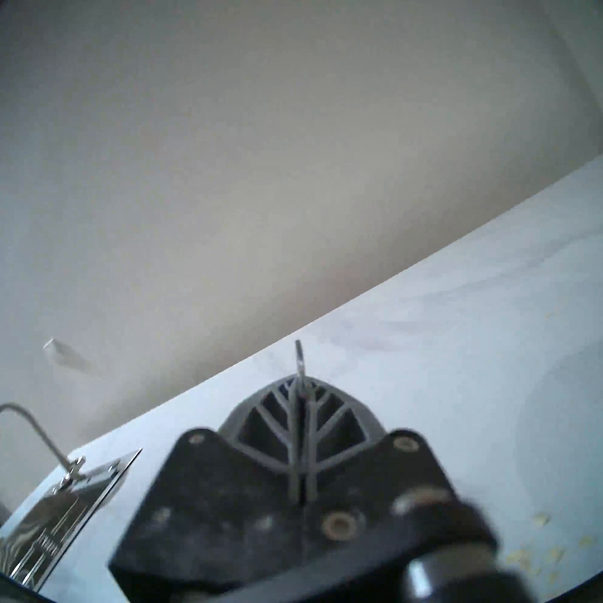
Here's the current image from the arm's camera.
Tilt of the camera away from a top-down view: 79°
